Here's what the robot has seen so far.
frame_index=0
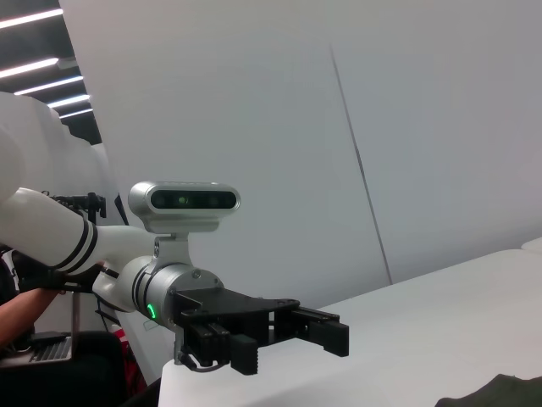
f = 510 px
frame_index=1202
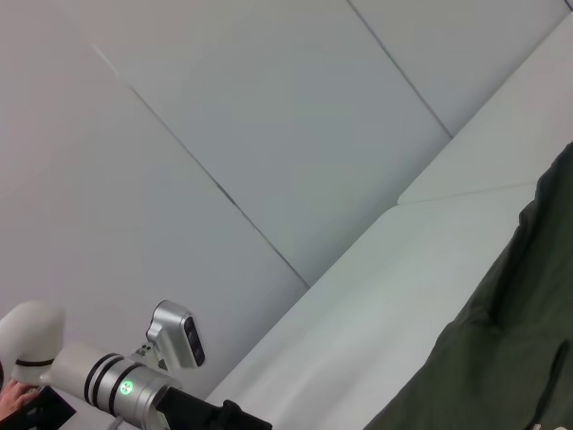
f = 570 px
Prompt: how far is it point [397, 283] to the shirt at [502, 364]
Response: 11.2 in

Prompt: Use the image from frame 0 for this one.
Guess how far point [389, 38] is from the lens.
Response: 34.2 in

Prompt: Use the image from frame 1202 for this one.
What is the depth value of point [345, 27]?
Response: 40.9 in

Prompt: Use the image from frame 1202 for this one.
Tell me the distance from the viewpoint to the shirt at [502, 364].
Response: 17.8 in

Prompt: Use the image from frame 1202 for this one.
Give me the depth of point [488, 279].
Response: 21.1 in

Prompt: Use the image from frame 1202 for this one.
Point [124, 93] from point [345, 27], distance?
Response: 16.0 in

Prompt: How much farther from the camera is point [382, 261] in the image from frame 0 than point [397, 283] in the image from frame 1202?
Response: 6.8 in

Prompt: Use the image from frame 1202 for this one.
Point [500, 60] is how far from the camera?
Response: 44.4 in

